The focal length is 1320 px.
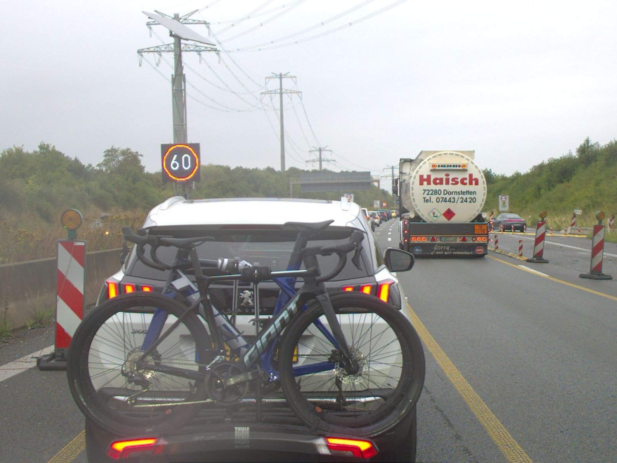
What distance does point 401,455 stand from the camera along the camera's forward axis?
21.0ft

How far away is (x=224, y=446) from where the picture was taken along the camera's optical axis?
233 inches

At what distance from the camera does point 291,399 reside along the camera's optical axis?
20.9ft

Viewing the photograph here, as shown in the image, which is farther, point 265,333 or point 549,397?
point 549,397

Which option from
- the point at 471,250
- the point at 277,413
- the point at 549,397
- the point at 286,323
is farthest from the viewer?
the point at 471,250

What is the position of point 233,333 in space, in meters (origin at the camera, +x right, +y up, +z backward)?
(-0.36, -0.48, -6.34)

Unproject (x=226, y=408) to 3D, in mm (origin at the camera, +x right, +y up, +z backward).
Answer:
(-370, -796, -5997)

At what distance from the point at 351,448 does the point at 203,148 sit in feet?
107

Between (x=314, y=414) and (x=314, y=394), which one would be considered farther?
(x=314, y=394)

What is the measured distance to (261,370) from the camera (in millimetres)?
6299

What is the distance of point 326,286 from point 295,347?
316 mm

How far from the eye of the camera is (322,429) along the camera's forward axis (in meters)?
6.01

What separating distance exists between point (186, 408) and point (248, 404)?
483mm

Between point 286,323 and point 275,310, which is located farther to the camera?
point 275,310

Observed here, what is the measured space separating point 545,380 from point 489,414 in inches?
78.0

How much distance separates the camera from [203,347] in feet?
21.8

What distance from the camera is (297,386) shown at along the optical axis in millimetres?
6121

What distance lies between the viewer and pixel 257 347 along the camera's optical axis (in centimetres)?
673

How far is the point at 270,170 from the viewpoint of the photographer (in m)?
6.02

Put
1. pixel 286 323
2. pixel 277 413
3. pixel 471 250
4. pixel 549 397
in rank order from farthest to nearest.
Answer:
pixel 471 250 → pixel 549 397 → pixel 277 413 → pixel 286 323

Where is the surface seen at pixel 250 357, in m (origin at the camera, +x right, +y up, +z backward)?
(-0.28, -0.60, -6.30)

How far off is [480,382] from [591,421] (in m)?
1.93

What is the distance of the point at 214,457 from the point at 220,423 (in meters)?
0.48
